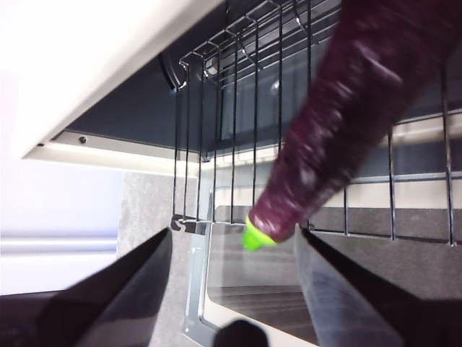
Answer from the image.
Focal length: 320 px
Side of the eggplant located at 346,122 with respect to the end effector: left or right?
Right
How far to go forward till I'm level with the eggplant located at 346,122?
1.5 centimetres
Self-check: in my camera frame, up or down to aim at the eggplant located at 346,122?
Up
